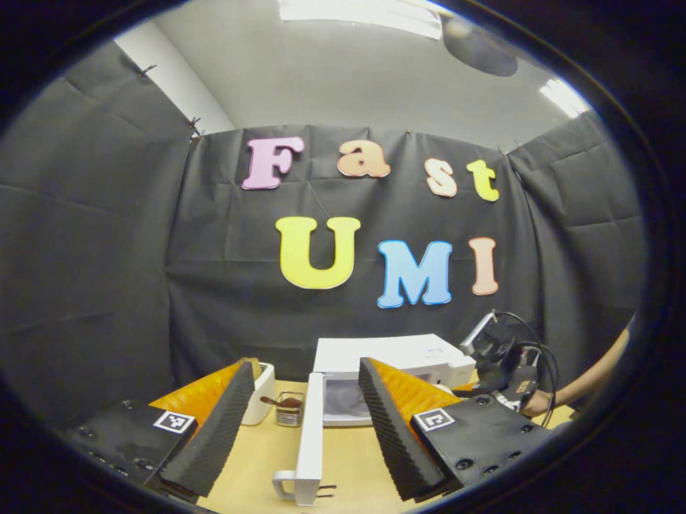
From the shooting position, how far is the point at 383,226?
0.973 m

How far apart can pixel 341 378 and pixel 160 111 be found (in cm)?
136.3

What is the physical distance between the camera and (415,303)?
0.931 m

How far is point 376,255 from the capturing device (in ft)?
3.089

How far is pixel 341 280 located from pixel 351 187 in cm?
47.1

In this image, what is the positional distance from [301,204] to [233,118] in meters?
2.251

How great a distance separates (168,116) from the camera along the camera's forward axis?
637 mm

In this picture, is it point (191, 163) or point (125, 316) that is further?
point (191, 163)

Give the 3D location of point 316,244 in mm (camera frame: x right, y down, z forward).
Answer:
(-105, -58, 919)

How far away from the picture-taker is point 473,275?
975mm

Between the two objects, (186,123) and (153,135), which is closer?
(153,135)

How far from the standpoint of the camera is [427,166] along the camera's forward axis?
1058 millimetres

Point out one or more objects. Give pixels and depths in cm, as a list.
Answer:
- white toaster [263,392]: 51.7 cm
- edge-on door [313,429]: 25.5 cm
- microwave [391,354]: 57.0 cm

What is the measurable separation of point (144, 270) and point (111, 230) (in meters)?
0.232

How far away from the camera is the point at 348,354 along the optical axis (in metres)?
0.582

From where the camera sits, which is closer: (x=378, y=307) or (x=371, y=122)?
(x=378, y=307)

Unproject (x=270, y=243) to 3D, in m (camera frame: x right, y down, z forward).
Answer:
(-0.288, -0.061, 0.876)

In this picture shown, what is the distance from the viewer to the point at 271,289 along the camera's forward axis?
0.840 meters
